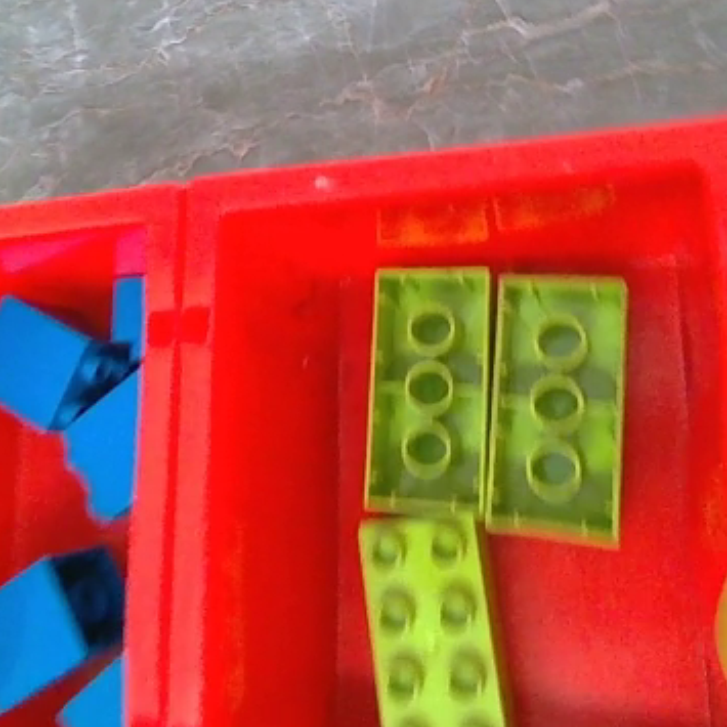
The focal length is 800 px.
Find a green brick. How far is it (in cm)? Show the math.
Location: (429, 310)
Opposite edges: (424, 510), (432, 268)
Span in pixels = √((432 - 424)² + (510 - 268)²) = 242 px
Real span ≈ 6.4 cm
Distance from the camera = focal length · real span / span in pixels = 800 · 6.4 / 242 = 21.2 cm
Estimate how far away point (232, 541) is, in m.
0.178
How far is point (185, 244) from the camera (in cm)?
18.4
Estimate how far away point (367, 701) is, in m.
0.224
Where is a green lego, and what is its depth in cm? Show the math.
Location: (443, 713)
Opposite edges: (376, 660), (494, 644)
Span in pixels = √((494 - 376)² + (660 - 644)²) = 119 px
Real span ≈ 3.1 cm
Distance from the camera = focal length · real span / span in pixels = 800 · 3.1 / 119 = 20.8 cm
